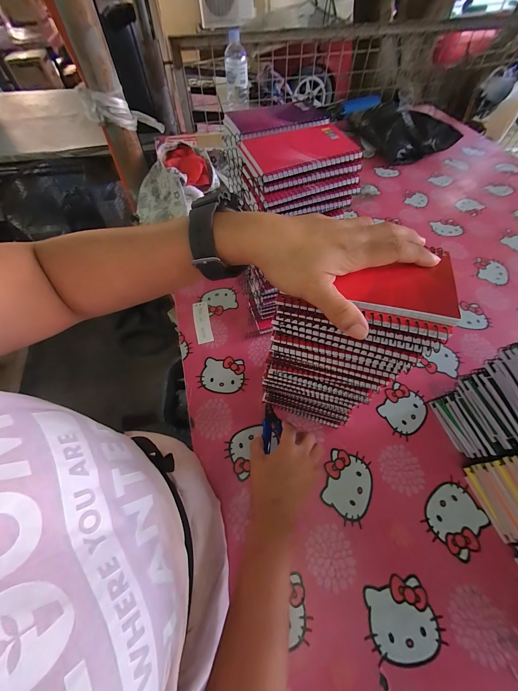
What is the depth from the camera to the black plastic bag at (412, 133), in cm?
91.7
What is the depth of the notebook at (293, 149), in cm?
32.2
